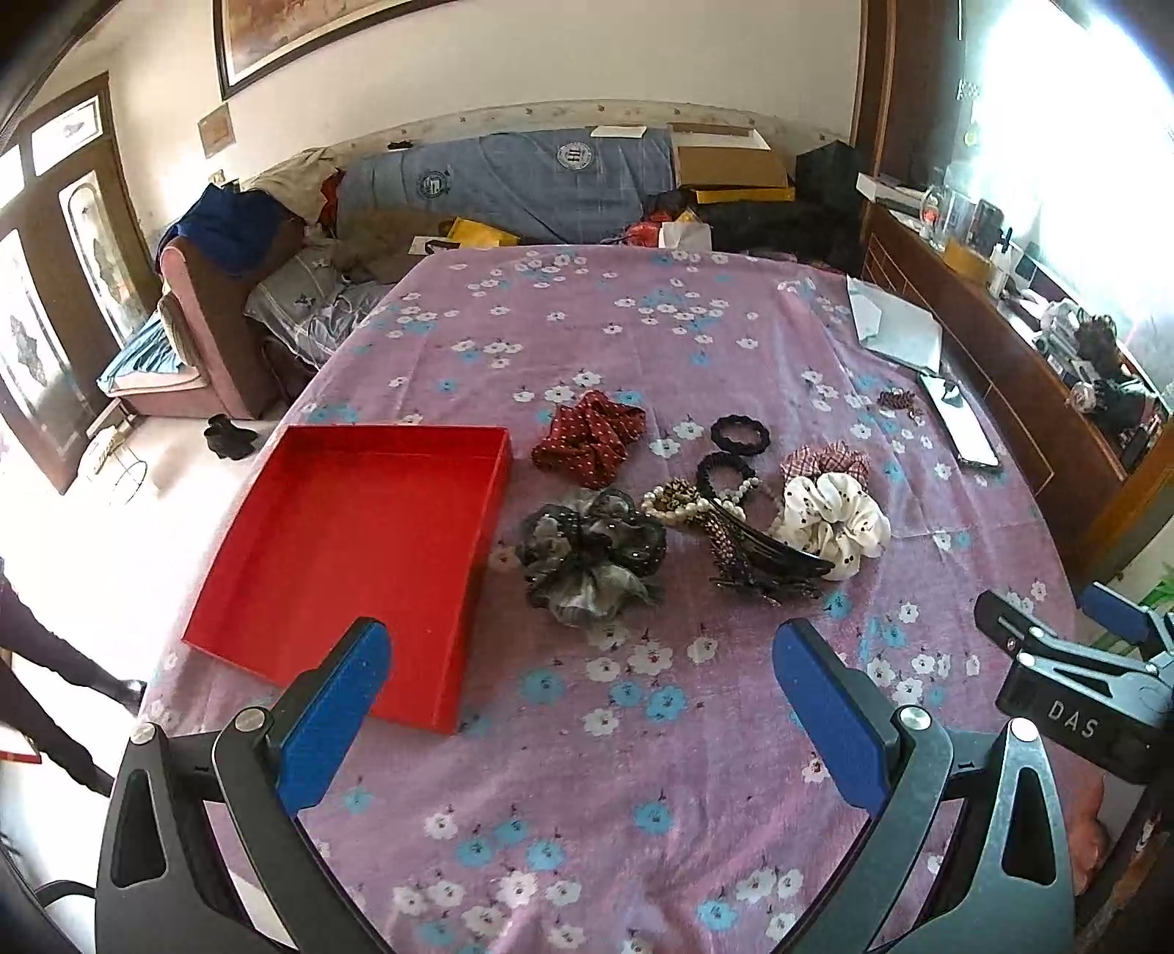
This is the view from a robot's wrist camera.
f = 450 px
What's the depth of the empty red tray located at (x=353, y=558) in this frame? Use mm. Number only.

322

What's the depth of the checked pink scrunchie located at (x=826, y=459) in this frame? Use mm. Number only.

344

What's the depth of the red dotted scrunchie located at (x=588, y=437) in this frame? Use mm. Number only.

370

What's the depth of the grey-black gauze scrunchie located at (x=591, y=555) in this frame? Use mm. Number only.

287

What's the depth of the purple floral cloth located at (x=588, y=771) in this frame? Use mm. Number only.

230

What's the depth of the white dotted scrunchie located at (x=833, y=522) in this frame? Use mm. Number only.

300

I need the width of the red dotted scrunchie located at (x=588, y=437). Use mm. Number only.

69

